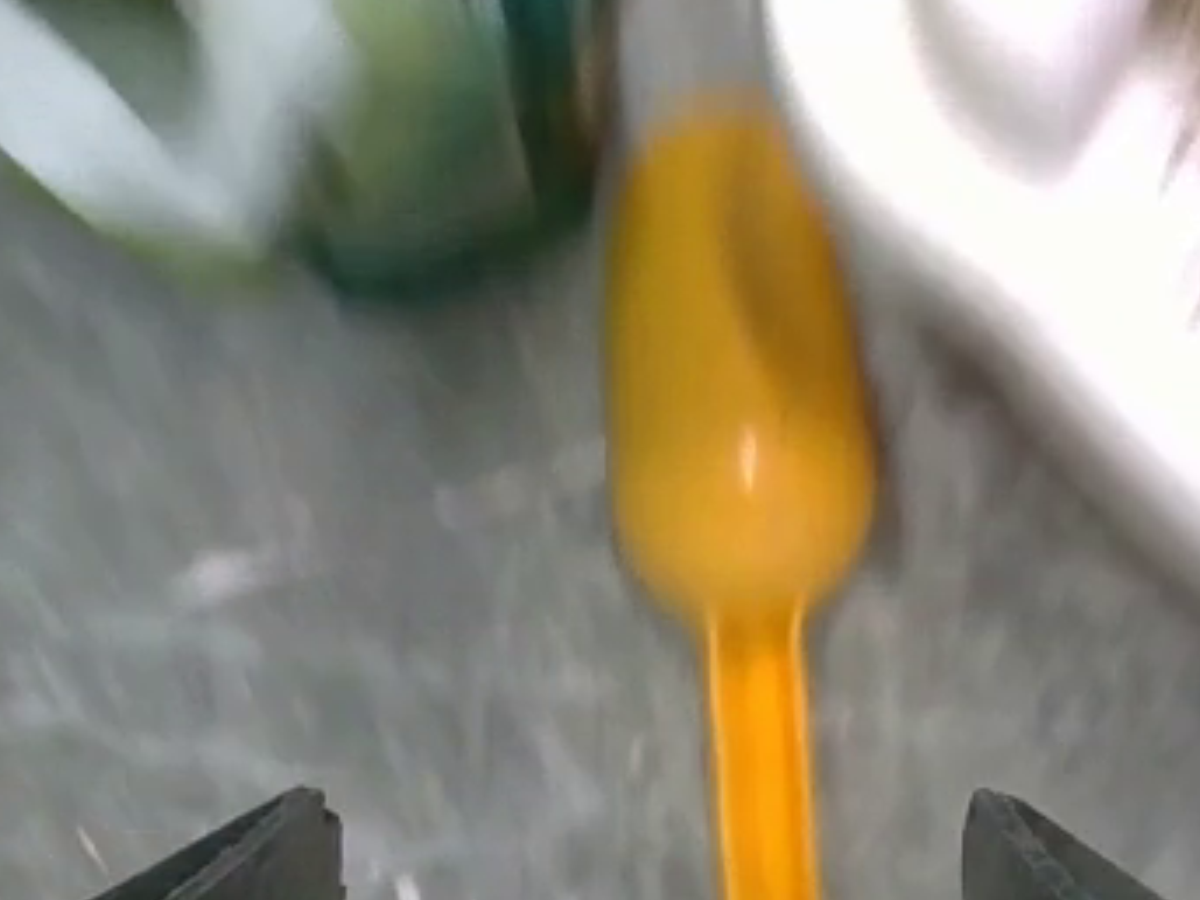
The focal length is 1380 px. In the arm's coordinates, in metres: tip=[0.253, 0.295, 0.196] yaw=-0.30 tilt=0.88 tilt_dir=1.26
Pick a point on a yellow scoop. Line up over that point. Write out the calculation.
Yellow scoop: pixel (732, 372)
Where the gripper would land: (668, 733)
Offset right in the image ≈ 0.014 m
Offset up in the image ≈ 0.078 m
Image right, in the arm's axes = (cos(yaw), sin(yaw)) = (cos(-0.30), sin(-0.30)) = (0.955, -0.296)
Image up, in the arm's axes = (-sin(yaw), cos(yaw)) = (0.296, 0.955)
Move = offset right * image right + offset up * image up = 0.014 * (0.955, -0.296) + 0.078 * (0.296, 0.955) = (0.036, 0.070) m
Goal = tip + move = (0.253, 0.295) + (0.036, 0.070) = (0.289, 0.365) m
Length of the move = sqrt(0.036^2 + 0.070^2) = 0.079 m
Lined up already (within 0.02 m)? 0.079 >= 0.02, so no
